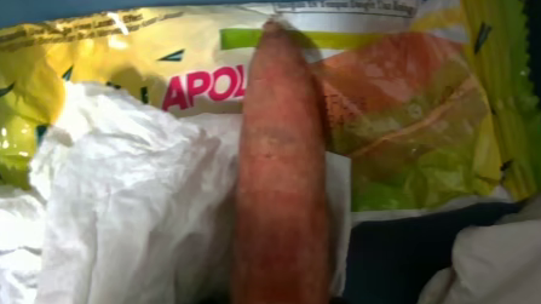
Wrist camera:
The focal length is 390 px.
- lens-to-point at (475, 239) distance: 7.9 cm
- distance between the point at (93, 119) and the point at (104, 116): 0.2 cm
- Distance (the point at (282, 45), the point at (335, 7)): 1.7 cm
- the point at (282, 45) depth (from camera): 8.0 cm
